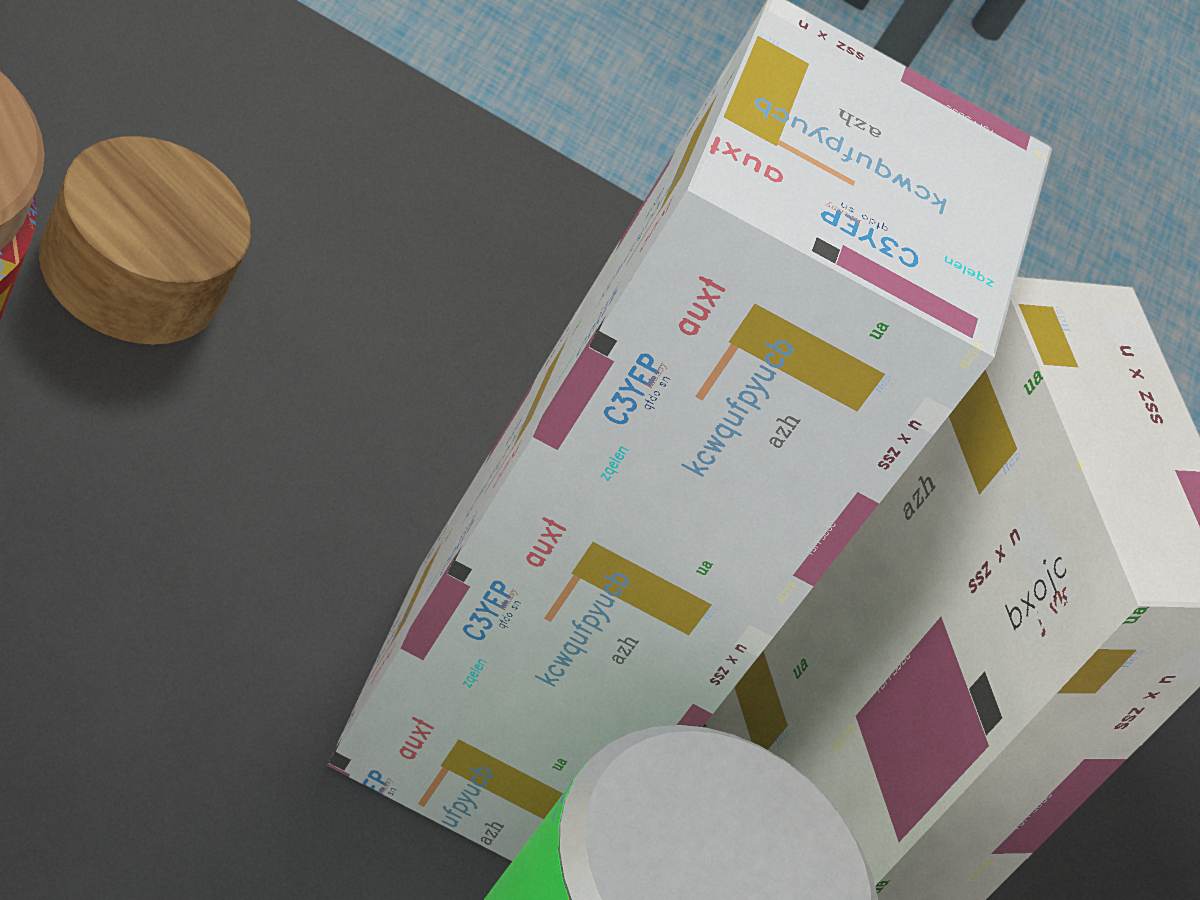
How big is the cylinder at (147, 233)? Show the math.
Real span ≈ 5.7 cm
Edge pixels: (107, 334), (182, 147)
Apparent span = √((182 - 107)² + (334 - 147)²) = 201 px
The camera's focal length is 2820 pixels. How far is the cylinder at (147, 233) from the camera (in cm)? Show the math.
Distance = focal length × real span / apparent span = 2820 × 5.7 / 201 = 80.0 cm
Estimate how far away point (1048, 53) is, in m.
2.373
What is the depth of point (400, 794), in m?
0.698
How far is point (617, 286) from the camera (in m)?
0.591
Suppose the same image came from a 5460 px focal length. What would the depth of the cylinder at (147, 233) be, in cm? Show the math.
Distance = focal length × real span / apparent span = 5460 × 5.7 / 201 = 154.8 cm
